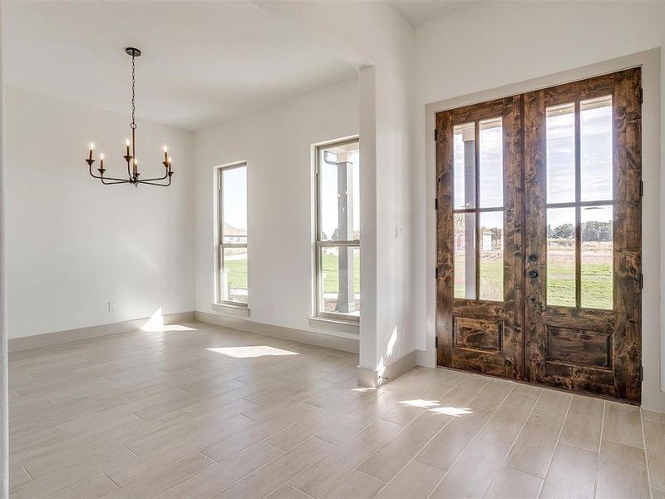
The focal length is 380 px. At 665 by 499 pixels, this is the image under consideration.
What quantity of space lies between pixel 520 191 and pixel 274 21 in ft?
8.46

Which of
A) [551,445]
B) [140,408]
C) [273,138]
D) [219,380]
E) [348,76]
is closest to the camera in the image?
[551,445]

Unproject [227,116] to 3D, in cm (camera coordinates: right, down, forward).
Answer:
(-158, -200, 569)

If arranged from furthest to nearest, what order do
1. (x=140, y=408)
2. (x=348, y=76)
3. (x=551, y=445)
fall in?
(x=348, y=76)
(x=140, y=408)
(x=551, y=445)

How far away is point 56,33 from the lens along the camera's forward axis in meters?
3.41

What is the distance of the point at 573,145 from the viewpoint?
9.82 feet

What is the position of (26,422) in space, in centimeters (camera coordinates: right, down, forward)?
(-213, 121, 264)

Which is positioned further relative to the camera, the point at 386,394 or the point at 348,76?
the point at 348,76

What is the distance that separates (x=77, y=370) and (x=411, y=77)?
14.6ft

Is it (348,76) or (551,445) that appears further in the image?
(348,76)

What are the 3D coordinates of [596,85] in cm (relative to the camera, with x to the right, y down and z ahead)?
(202, -126, 290)

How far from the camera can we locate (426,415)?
2659 millimetres

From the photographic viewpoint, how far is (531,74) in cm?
314

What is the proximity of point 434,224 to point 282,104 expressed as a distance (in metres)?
2.81

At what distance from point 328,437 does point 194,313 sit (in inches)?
186

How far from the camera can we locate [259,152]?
546 cm

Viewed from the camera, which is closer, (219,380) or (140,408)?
(140,408)

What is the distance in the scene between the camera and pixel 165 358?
4229 mm

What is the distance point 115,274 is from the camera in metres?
5.46

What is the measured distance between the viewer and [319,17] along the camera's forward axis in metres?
2.67

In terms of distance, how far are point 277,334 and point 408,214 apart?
2607 millimetres

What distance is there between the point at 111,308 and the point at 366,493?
4.88m

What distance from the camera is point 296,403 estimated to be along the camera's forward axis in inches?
115
